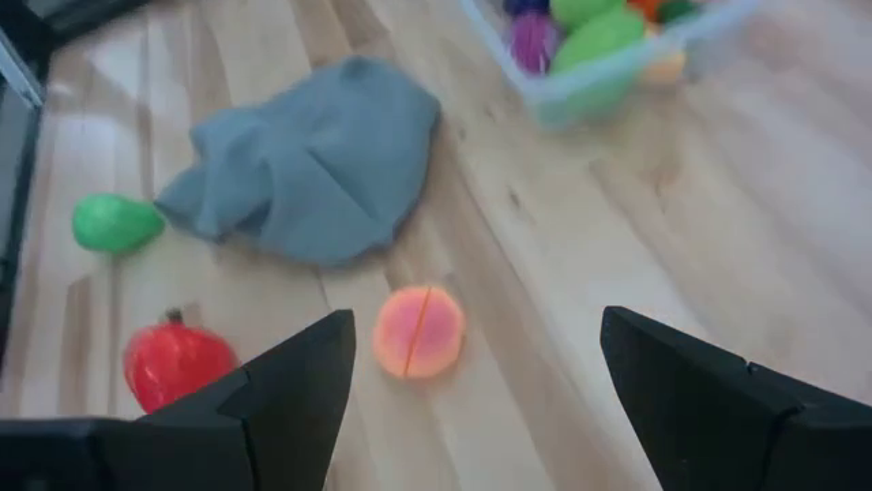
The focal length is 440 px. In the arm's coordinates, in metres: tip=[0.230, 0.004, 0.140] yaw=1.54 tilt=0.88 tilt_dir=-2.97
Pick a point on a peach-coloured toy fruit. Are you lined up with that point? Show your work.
Peach-coloured toy fruit: at (423, 321)
Spot straight below the gripper: (524, 412)
Gap right in the image: about -0.046 m
Gap up in the image: about 0.042 m
Image right, in the arm's axes = (cos(yaw), sin(yaw)) = (cos(1.54), sin(1.54)) = (0.031, 1.000)
Image up, in the arm's axes = (-sin(yaw), cos(yaw)) = (-1.000, 0.031)
Move = gap right * image right + gap up * image up = -0.046 * (0.031, 1.000) + 0.042 * (-1.000, 0.031) = (-0.043, -0.045) m
New position = tip + move = (0.230, 0.004) + (-0.043, -0.045) = (0.187, -0.041) m
Length of the move = sqrt((-0.043)^2 + (-0.045)^2) = 0.062 m
Lined up (within 0.02 m)? 0.062 >= 0.02, so no
